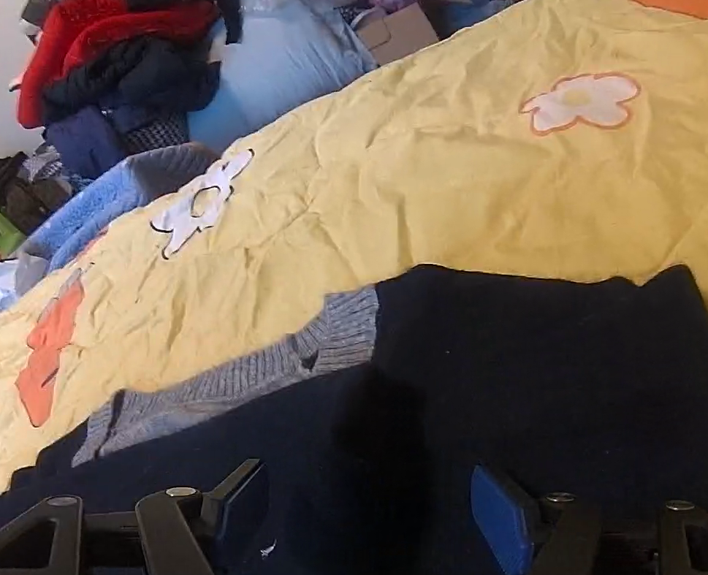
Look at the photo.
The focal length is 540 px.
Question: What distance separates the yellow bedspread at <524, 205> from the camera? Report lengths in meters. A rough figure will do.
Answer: about 0.23 metres

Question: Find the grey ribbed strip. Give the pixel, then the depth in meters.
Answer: <247, 381>, 0.25 metres

